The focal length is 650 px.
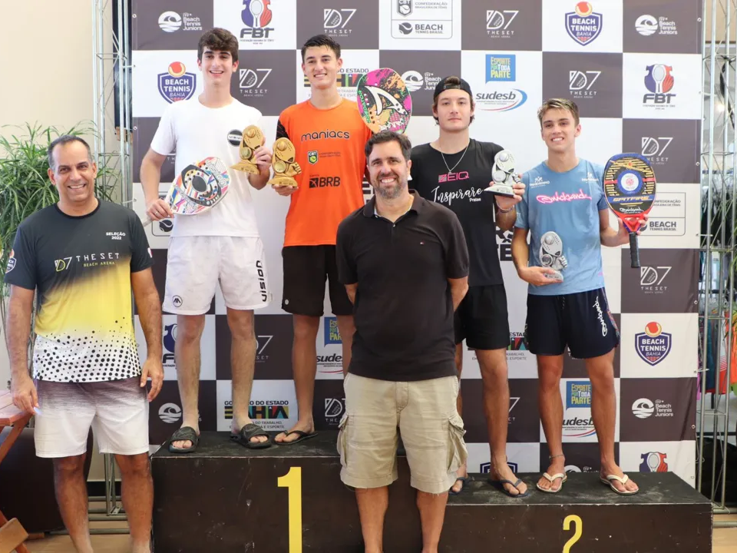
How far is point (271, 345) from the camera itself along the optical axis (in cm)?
350

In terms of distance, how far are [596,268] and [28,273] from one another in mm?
2367

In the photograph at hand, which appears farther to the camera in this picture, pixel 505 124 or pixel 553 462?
pixel 505 124

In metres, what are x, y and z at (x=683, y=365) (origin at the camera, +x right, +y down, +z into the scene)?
(1.72, 0.49, 3.55)

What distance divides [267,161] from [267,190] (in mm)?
590

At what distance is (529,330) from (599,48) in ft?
5.42

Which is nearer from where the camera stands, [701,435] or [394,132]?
[394,132]

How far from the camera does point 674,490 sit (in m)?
2.85

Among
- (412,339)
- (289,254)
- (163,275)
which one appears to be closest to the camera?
(412,339)

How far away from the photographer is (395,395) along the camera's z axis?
2486 mm

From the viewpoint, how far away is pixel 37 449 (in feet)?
8.30

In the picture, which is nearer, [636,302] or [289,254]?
[289,254]

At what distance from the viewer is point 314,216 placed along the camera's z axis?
292 centimetres

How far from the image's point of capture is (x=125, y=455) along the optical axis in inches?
104

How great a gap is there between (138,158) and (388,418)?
1.96 metres

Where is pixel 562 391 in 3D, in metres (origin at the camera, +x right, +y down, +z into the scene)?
(1.06, 0.63, 3.54)

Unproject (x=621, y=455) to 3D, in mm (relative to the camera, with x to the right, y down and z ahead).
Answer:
(1389, 985, 3564)

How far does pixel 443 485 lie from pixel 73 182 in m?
1.87

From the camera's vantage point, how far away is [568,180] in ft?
9.45

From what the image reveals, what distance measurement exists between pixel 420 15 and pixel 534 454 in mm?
2431

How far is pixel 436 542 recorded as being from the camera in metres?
2.60

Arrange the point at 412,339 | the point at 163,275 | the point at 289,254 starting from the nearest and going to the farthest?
the point at 412,339, the point at 289,254, the point at 163,275

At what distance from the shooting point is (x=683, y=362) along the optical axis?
3.55m
